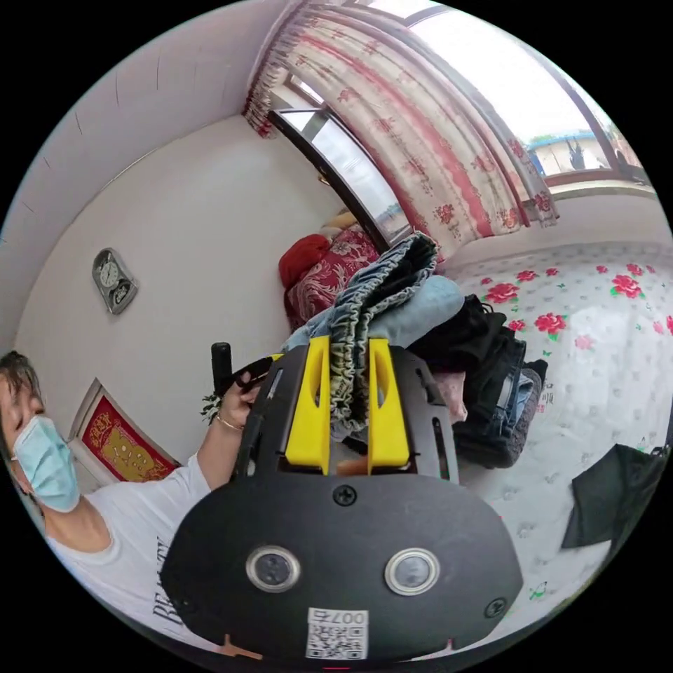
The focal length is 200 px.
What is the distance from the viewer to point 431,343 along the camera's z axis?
34.2cm

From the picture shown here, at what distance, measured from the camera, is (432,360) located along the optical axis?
33.8 centimetres

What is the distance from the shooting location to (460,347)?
0.311 meters
